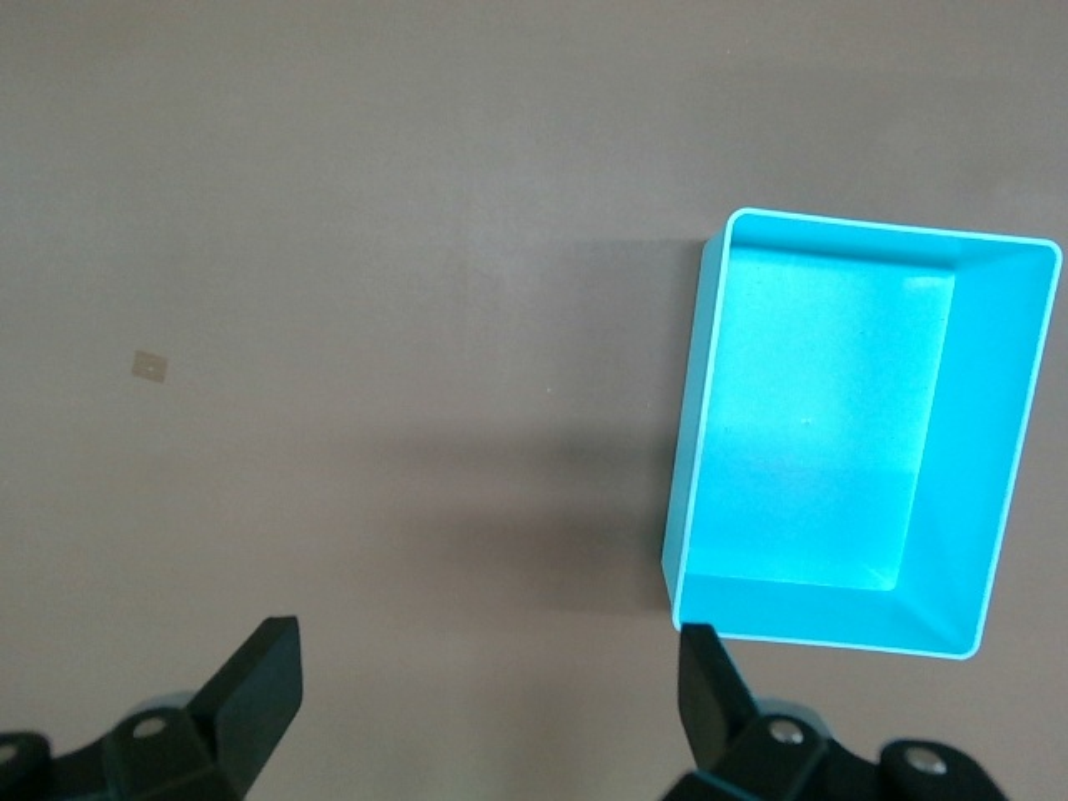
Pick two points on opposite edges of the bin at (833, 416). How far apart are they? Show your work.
Actual span: about 31.4 cm
Edge pixels: (832, 646), (884, 224)
Span in pixels = sqrt((884 - 832)^2 + (646 - 224)^2) = 425 px
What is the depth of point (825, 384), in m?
0.556
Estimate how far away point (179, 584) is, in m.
0.585
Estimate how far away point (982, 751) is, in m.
0.599
